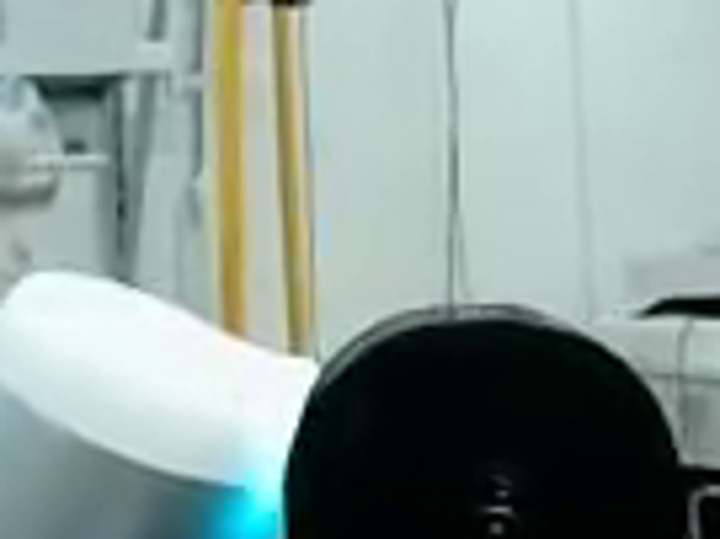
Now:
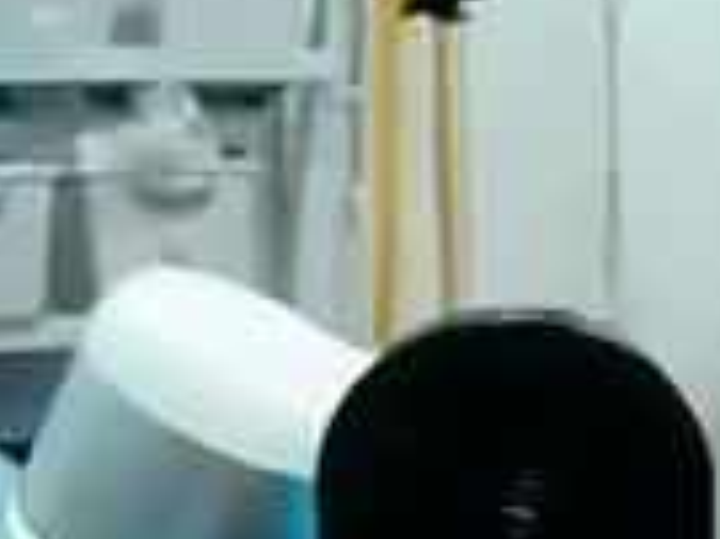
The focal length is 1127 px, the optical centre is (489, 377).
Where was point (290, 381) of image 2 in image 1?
[200, 384]
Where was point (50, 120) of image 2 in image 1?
out of view
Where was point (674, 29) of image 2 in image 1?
[512, 8]
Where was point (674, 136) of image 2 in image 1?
[514, 114]
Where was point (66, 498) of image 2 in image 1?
out of view
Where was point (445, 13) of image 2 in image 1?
out of view
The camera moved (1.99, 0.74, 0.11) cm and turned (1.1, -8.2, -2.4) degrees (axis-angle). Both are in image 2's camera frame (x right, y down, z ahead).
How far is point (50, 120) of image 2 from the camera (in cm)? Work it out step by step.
In image 1: out of view, so can't triangulate
Estimated depth ~ 178.9 cm
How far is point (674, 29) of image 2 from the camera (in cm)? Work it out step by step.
In image 1: (512, 8)
Lens distortion: too large to triangulate
Estimated depth ~ 251.4 cm
